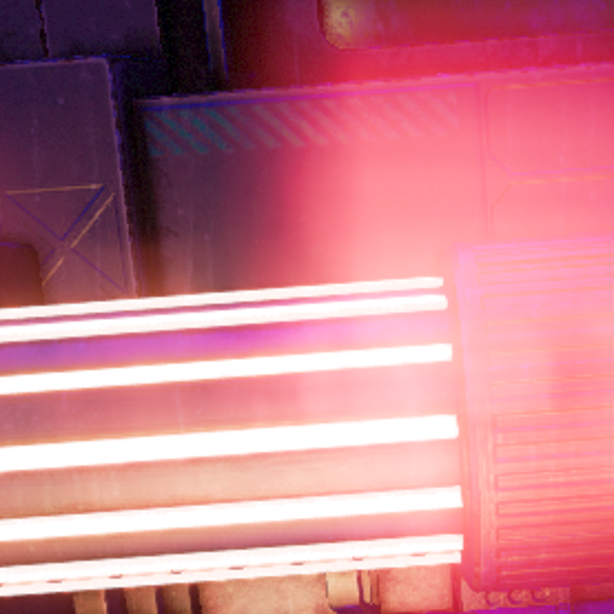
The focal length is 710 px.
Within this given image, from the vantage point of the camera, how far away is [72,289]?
7.70 feet

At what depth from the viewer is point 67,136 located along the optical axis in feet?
7.66

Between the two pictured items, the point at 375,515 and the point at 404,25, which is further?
the point at 404,25

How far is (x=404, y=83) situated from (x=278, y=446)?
4.39ft

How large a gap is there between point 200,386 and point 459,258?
24.8 inches

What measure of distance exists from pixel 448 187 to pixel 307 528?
1237 millimetres

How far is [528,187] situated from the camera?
7.47ft

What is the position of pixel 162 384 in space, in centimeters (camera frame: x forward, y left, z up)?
(159, 30, -18)

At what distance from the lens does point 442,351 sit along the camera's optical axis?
1492 millimetres

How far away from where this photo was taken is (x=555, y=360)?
137 cm

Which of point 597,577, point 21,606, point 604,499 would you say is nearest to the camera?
point 604,499

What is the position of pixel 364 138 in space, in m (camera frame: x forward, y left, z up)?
(2.35, -0.20, 0.53)

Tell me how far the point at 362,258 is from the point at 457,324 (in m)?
0.87

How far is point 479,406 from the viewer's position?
139 cm

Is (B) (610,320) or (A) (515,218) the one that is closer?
(B) (610,320)

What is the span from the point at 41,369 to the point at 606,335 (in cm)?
121

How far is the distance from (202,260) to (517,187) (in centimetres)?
105

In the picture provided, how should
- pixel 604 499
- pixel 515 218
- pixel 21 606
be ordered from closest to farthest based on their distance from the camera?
1. pixel 604 499
2. pixel 21 606
3. pixel 515 218

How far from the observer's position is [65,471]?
1.62 metres

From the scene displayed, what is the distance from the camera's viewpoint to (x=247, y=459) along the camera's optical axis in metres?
1.56

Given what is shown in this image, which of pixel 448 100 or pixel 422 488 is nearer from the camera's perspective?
pixel 422 488

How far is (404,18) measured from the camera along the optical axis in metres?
3.02

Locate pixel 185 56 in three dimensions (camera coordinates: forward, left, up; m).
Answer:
(2.97, 0.44, 0.95)
